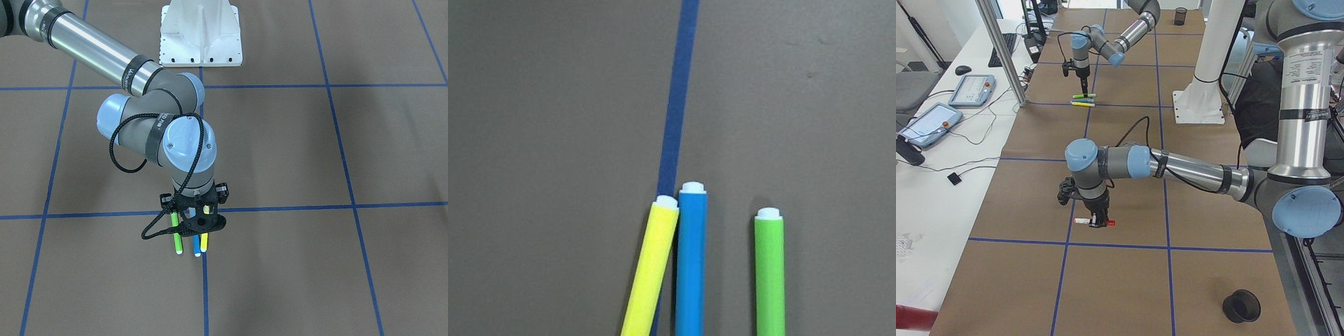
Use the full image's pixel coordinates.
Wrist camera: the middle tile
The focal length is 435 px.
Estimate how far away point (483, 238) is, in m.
0.243
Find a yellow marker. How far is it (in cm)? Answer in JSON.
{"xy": [645, 290], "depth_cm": 22.9}
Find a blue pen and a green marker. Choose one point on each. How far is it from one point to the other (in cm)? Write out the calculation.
Blue pen: pixel (691, 280), depth ≈ 22.9 cm
Green marker: pixel (770, 294), depth ≈ 22.7 cm
Offset across the image ≈ 4.1 cm
Depth offset = 22.9 - 22.7 = 0.2 cm
Total distance = √(offset across the image² + depth offset²) = √(4.1² + 0.2²) = 4.1 cm
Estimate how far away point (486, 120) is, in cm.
24.4
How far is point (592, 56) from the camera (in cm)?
24.3
